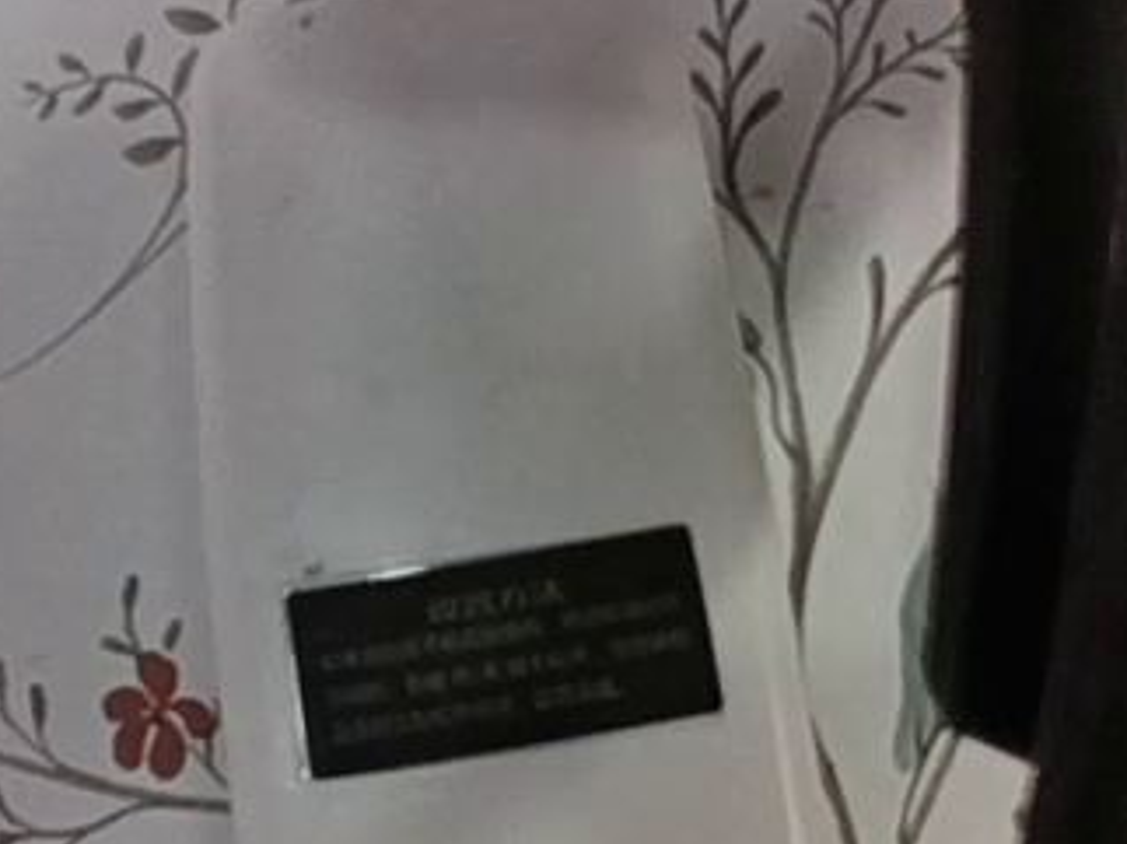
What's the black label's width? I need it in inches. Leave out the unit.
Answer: 0.6
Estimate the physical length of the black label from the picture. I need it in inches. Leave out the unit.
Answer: 1.4
